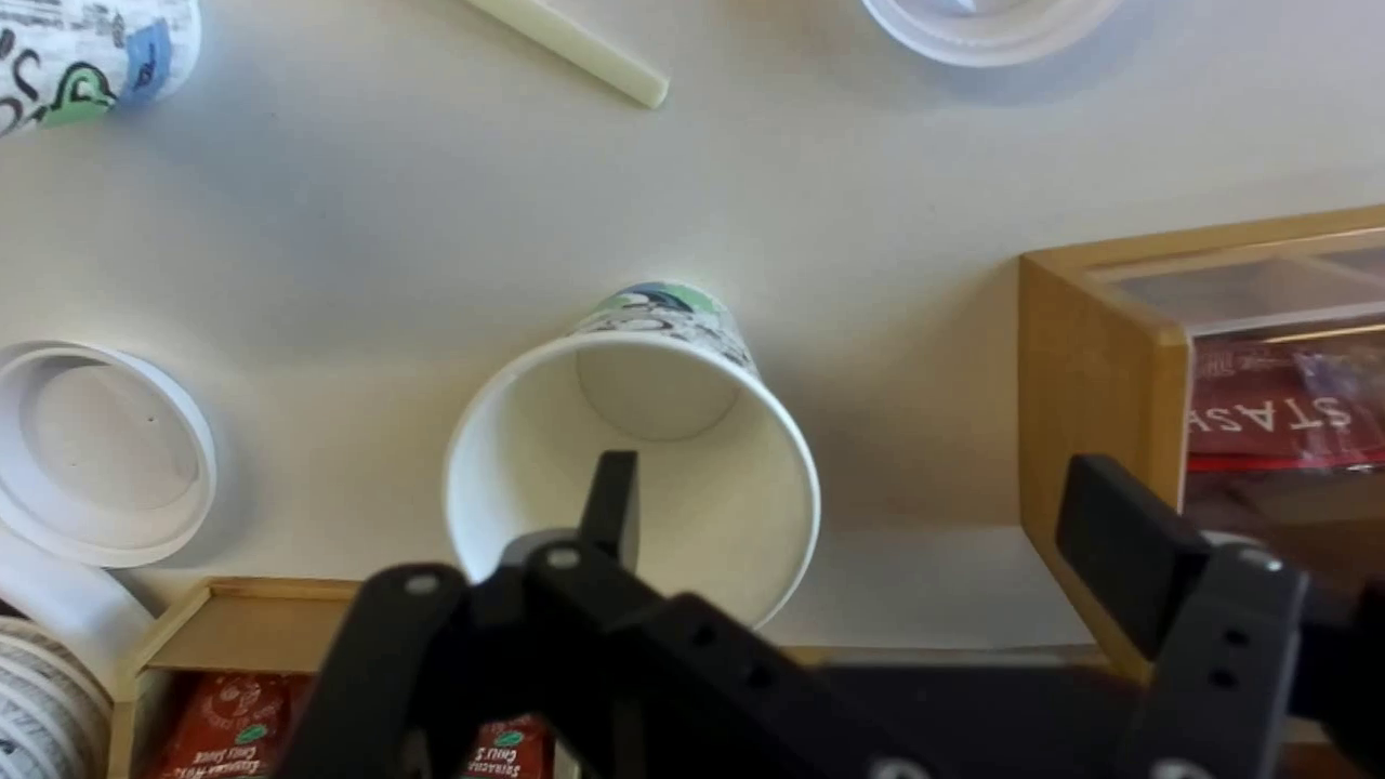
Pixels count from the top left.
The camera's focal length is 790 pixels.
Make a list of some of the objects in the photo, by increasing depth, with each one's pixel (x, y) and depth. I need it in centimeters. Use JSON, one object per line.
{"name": "white paper cup", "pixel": [62, 62], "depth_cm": 19.9}
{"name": "wooden condiment box", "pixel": [1121, 342], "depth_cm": 21.0}
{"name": "red sauce packet", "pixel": [232, 726], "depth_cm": 28.4}
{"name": "wooden condiment box", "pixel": [239, 624], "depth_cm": 31.1}
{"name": "white plastic lid", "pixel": [106, 461], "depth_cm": 31.2}

